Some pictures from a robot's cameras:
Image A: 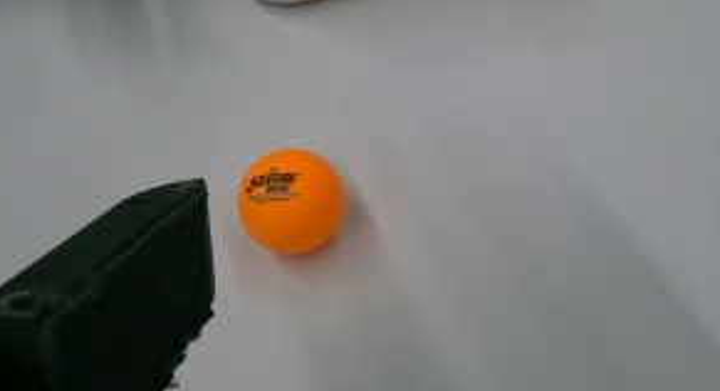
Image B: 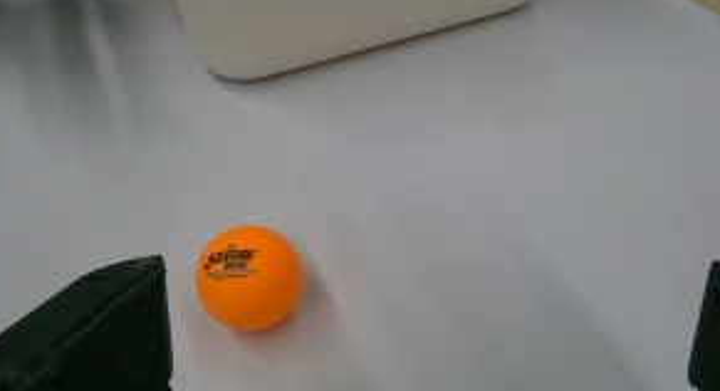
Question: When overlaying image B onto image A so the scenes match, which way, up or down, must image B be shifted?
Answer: up

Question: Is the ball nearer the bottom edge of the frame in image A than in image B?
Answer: no

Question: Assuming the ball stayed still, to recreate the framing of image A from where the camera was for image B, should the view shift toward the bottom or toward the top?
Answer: toward the bottom

